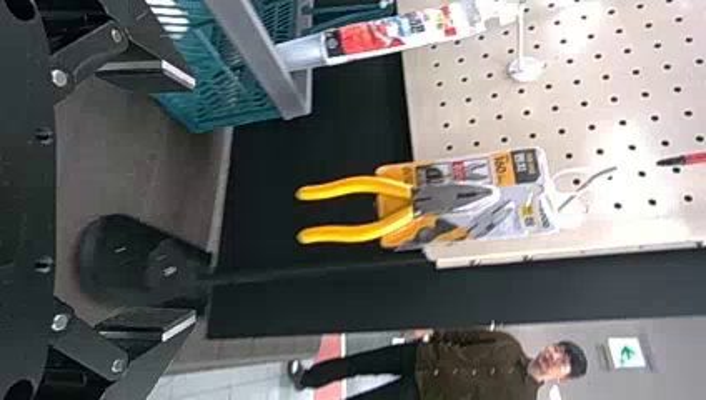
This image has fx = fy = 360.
<question>From where this photo was taken, how far away is the spot at pixel (591, 297)?</question>
<answer>approx. 34.4 cm</answer>
<question>Of the spot at pixel (418, 297) and the spot at pixel (447, 59), which sits deeper in the scene?</question>
<answer>the spot at pixel (447, 59)</answer>
<question>What depth does the camera see the spot at pixel (603, 55) at?</question>
<answer>approx. 39.4 cm</answer>
<question>Give the depth of the spot at pixel (472, 290) relative to the camera.</question>
<answer>approx. 37.0 cm</answer>
<question>Camera-to-spot at pixel (188, 257) range?</question>
<answer>approx. 40.5 cm</answer>
<question>How far is the spot at pixel (425, 255) from where the picture was taken?</question>
<answer>approx. 36.3 cm</answer>
<question>I want to know how far the spot at pixel (591, 297) is from the spot at pixel (447, 59).</question>
<answer>approx. 30.5 cm</answer>
